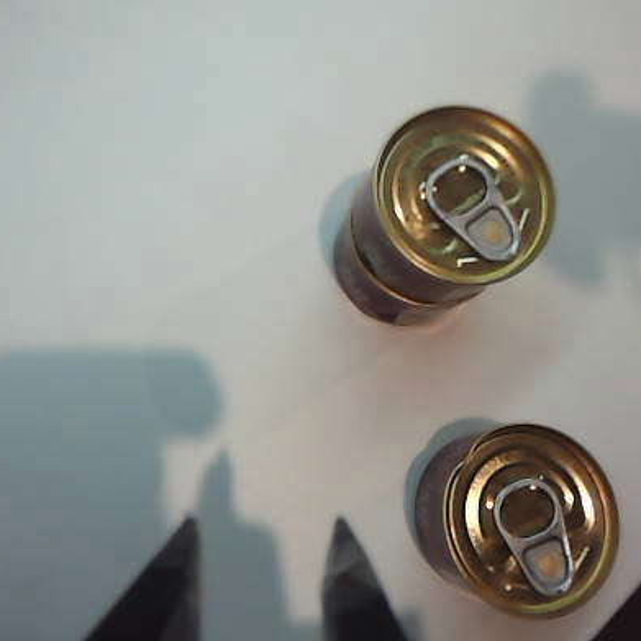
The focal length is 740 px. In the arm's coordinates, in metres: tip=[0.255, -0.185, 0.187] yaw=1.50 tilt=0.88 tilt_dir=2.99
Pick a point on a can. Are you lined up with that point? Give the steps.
Can: pixel (515, 502)
Going straight down, the gripper lands at: (257, 542)
Gap right in the picture ≈ 0.076 m
Gap up in the picture ≈ 0.012 m
Picture right, in the arm's axes = (cos(yaw), sin(yaw)) = (cos(1.50), sin(1.50)) = (0.071, 0.997)
Picture up, in the arm's axes = (-sin(yaw), cos(yaw)) = (-0.997, 0.071)
Move = gap right * picture right + gap up * picture up = 0.076 * (0.071, 0.997) + 0.012 * (-0.997, 0.071) = (-0.007, 0.077) m
Goal = tip + move = (0.255, -0.185) + (-0.007, 0.077) = (0.248, -0.108) m
Distance to move = sqrt((-0.007)^2 + 0.077^2) = 0.077 m
Lined up (within 0.02 m)? 0.077 >= 0.02, so no
